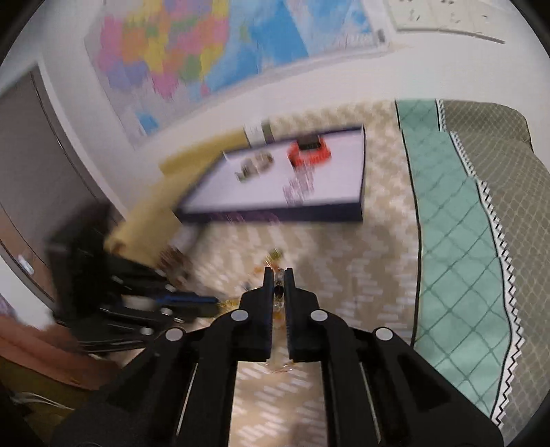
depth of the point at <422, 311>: 118 mm
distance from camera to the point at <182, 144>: 613 mm
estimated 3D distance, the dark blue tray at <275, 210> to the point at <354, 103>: 289 mm
